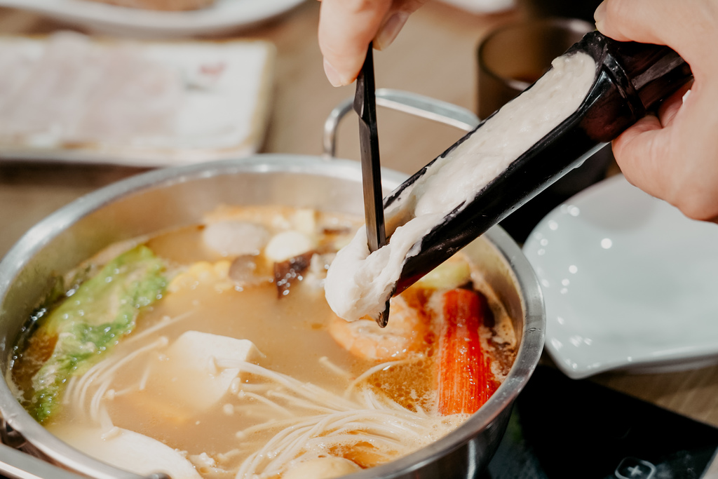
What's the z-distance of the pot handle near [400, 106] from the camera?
About 0.47 metres
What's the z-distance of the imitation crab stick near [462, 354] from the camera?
About 0.41 metres
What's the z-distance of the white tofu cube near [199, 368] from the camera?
About 0.41 metres
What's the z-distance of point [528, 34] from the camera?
About 0.60 metres
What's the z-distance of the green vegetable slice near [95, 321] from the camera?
About 0.43 metres
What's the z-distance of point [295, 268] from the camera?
About 0.46 metres
